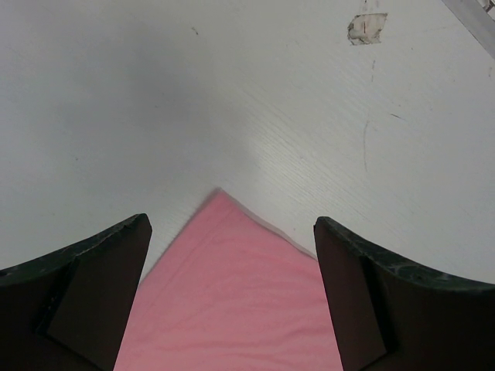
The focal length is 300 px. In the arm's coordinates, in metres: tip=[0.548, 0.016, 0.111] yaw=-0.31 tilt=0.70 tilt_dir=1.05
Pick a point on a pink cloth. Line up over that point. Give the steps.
Pink cloth: pixel (233, 301)
Going straight down, the gripper lands at: (215, 186)
Offset right in the image: about 0.014 m
Offset up in the image: about -0.102 m
Image right, in the arm's axes = (cos(yaw), sin(yaw)) = (cos(-0.31), sin(-0.31)) = (0.952, -0.305)
Image up, in the arm's axes = (-sin(yaw), cos(yaw)) = (0.305, 0.952)
Move = offset right * image right + offset up * image up = 0.014 * (0.952, -0.305) + (-0.102) * (0.305, 0.952) = (-0.018, -0.101) m
Target = tip + move = (0.548, 0.016) + (-0.018, -0.101) = (0.530, -0.085) m
Distance to move = sqrt((-0.018)^2 + (-0.101)^2) = 0.103 m
Lined up already (within 0.02 m)? 0.103 >= 0.02, so no
